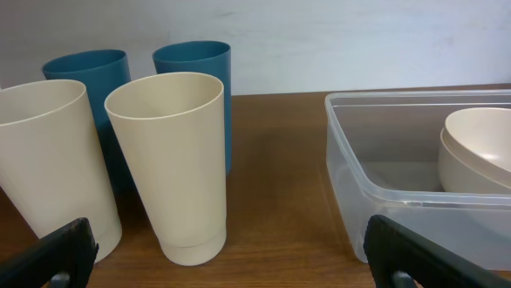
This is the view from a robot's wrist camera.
Operator: Pretend the robot grabs the bowl at x=477, y=139 and brings it to the blue cup at x=198, y=62. Does the gripper carry it left or right in the frame?
Robot: Left
Operator: where is the container at x=385, y=125 relative to the blue cup at x=198, y=62 in camera left/right, up/down, forward/back terms?
Robot: Right: 23.2 centimeters; down: 6.1 centimeters; forward: 7.9 centimeters
Operator: Would the fingertips end up beyond the bowl at x=477, y=139 if the gripper moved forward exactly 10 centimeters? Write 1 for yes and 0 for no.
Robot: 0
